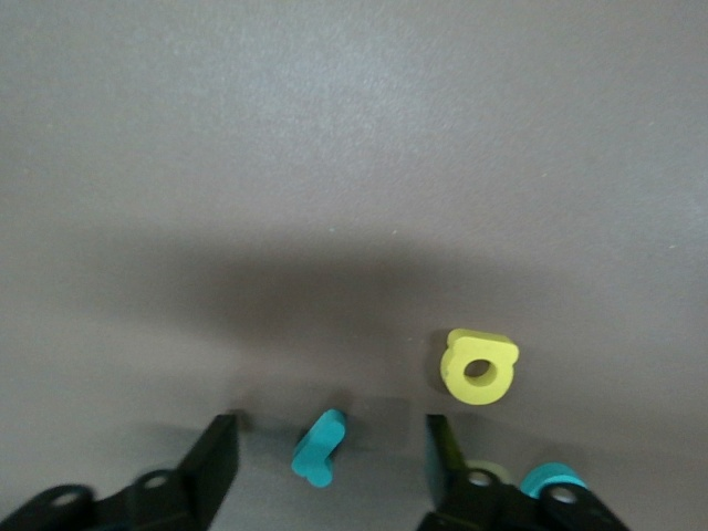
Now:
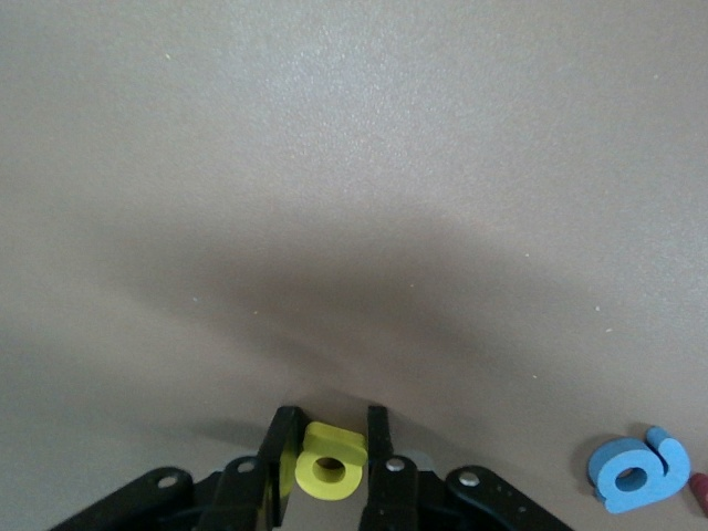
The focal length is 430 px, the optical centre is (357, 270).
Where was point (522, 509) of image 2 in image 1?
on the gripper
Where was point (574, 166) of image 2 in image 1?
[688, 23]
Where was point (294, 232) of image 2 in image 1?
[423, 141]
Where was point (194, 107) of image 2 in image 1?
[306, 28]
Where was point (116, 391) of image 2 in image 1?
[261, 343]
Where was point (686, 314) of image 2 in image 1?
out of view
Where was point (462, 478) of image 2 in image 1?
on the gripper
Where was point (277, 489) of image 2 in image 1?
on the gripper
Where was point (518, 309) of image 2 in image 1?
[648, 181]
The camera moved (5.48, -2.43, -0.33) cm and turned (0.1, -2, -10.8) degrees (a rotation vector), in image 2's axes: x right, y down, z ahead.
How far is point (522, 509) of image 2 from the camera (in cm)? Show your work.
In image 1: it moves with the camera, so can't triangulate
Depth: about 9.7 cm
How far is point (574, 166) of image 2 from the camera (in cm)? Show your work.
In image 1: (688, 23)
Lens distortion: small
Corrected for the turn = (688, 23) rotated by (-0.1, 2, 10.8) degrees = (754, 86)
Disparity in x = 754 - 574 = 180 px
Pixels from centre = 754 - 357 = 397 px
Depth = (focal length * move right - pixels from centre * move ahead) / disparity = (430 * 5.48 - 397 * (-0.33)) / 180 = (2356.4 - (-131.01)) / 180 = 2487.41 / 180 = 13.8 cm
